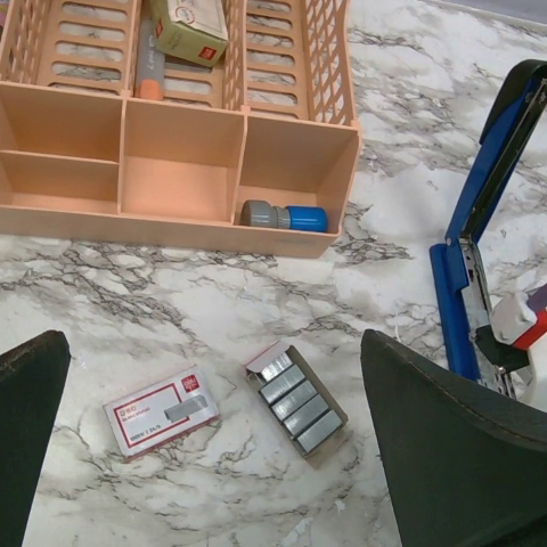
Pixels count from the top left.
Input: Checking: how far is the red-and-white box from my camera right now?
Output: 32.4 cm
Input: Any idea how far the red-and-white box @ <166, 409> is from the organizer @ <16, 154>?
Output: 19.3 cm
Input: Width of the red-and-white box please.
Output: 3.7 cm
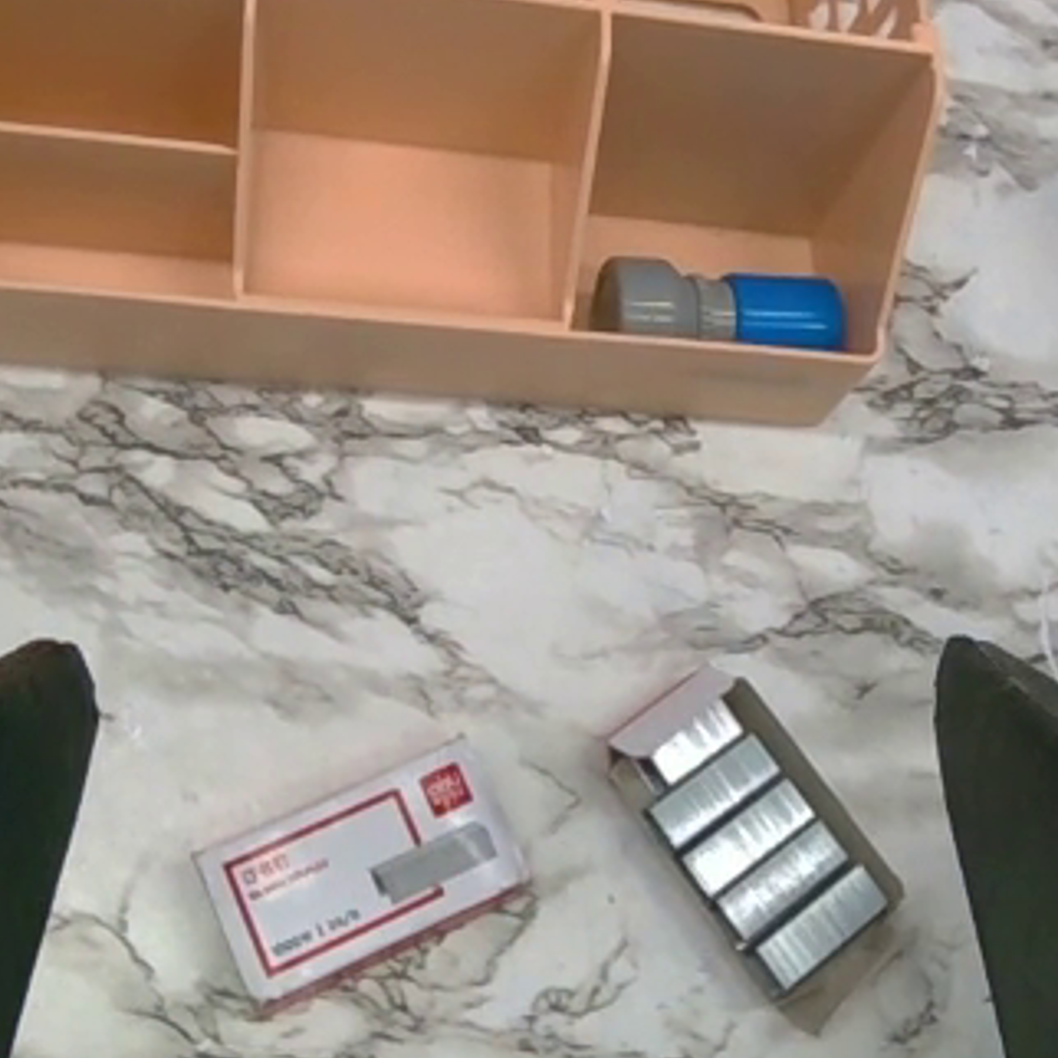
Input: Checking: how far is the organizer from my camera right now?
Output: 33.0 cm
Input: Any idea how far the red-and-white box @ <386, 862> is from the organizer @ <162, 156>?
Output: 17.0 cm
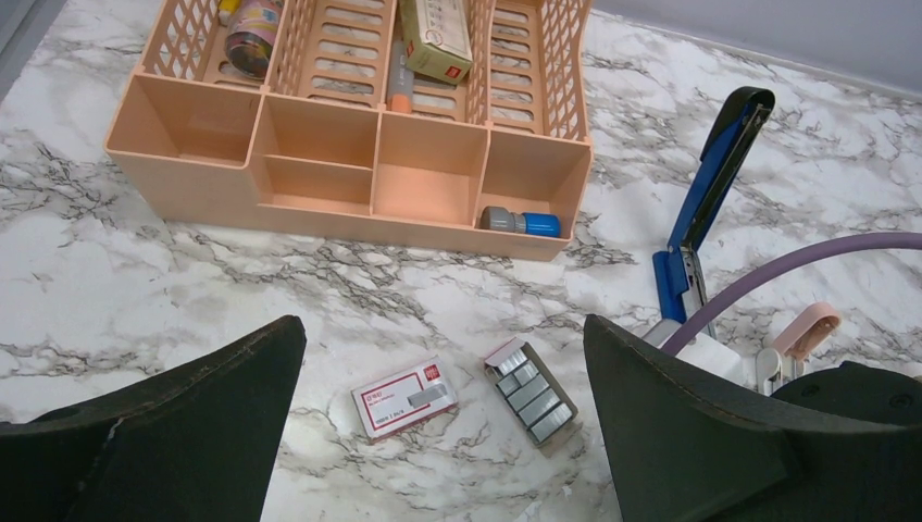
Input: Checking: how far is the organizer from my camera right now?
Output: 35.5 cm
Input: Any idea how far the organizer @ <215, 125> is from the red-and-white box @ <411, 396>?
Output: 25.1 cm
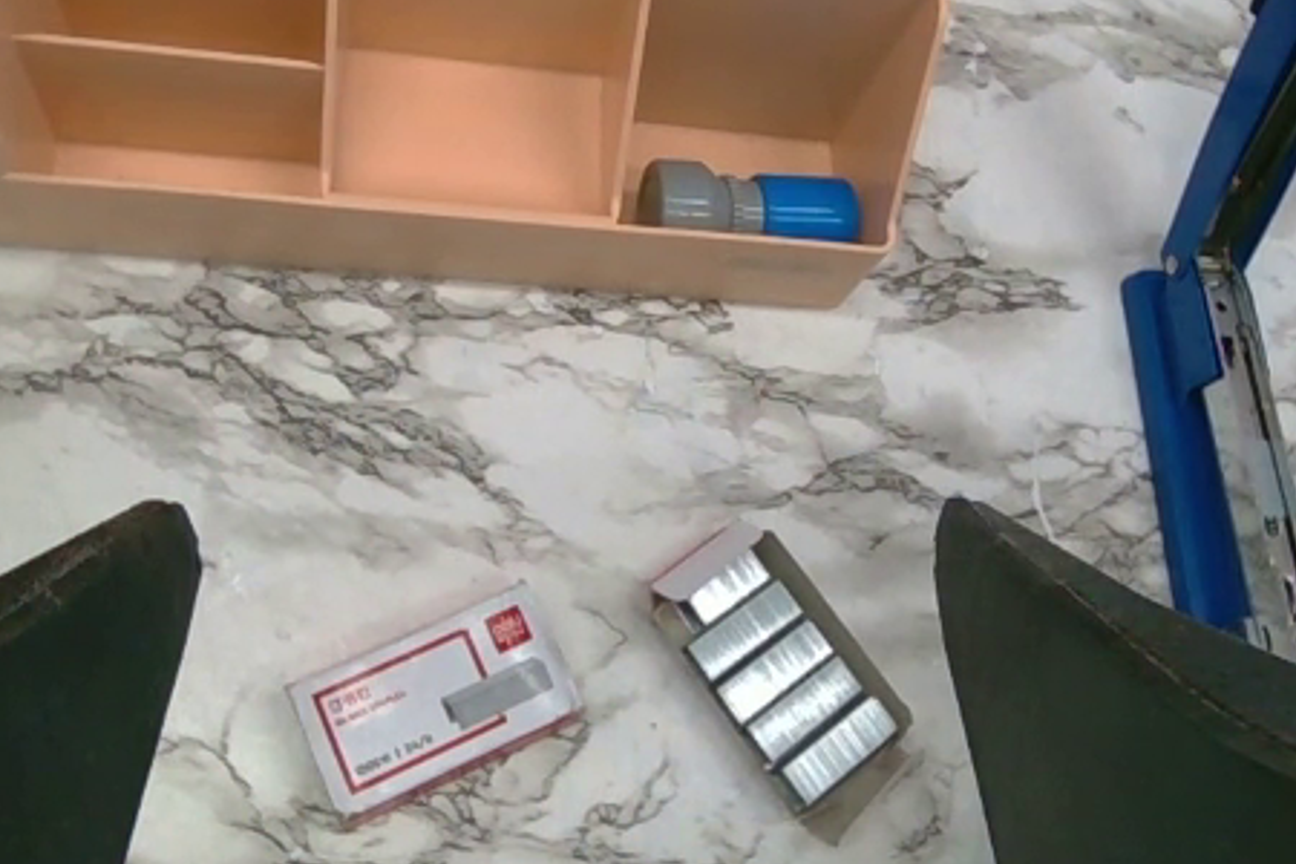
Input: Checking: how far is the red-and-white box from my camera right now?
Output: 32.2 cm
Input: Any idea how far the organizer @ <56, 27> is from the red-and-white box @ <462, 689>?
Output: 21.3 cm
